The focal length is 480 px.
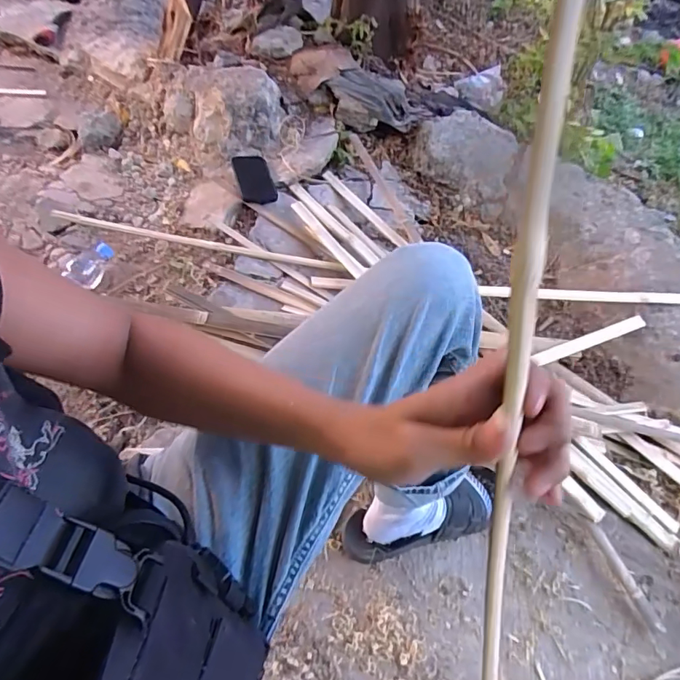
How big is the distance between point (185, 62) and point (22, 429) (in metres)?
1.311

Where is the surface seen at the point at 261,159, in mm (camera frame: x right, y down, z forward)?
(-187, -429, 1135)

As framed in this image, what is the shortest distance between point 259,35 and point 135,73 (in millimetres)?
382

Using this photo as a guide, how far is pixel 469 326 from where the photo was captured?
453 millimetres

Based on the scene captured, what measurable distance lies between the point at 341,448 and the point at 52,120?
1.513 meters

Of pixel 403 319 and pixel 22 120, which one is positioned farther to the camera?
pixel 22 120

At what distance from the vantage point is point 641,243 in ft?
3.570

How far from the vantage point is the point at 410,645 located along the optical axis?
704 mm

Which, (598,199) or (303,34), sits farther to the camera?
(303,34)

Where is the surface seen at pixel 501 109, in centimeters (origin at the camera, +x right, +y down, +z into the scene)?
(55.1, -78.4, 163.0)

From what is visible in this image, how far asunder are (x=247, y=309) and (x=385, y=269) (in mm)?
513

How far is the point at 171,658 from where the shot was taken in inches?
10.63

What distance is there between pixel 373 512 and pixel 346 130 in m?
0.929

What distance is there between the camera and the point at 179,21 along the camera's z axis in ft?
4.206

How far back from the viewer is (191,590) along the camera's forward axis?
0.307 m

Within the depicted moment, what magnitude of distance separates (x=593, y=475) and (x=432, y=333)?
61.2 centimetres

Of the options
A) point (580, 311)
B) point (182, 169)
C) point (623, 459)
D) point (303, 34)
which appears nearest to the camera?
point (623, 459)

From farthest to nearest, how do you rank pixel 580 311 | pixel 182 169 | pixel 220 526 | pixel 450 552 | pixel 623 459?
pixel 182 169
pixel 580 311
pixel 623 459
pixel 450 552
pixel 220 526

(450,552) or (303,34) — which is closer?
(450,552)

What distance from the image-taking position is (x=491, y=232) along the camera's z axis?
1.214m

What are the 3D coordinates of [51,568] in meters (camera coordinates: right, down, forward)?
(-0.145, 0.115, 0.241)

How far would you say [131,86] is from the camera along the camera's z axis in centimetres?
138.3

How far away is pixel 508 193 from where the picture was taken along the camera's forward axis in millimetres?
1252
